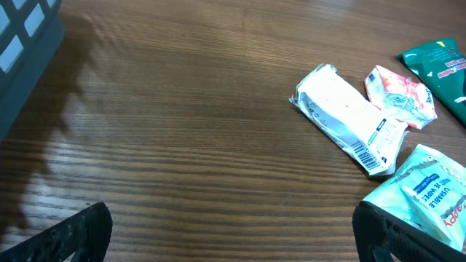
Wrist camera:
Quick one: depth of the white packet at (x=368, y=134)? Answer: 23.5 centimeters.
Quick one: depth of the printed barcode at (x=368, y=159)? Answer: 23.1 centimeters.
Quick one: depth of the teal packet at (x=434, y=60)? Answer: 33.8 centimeters.
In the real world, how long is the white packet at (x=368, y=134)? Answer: 11.9 centimeters.
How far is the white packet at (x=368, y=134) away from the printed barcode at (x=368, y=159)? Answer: 2.5 centimeters.
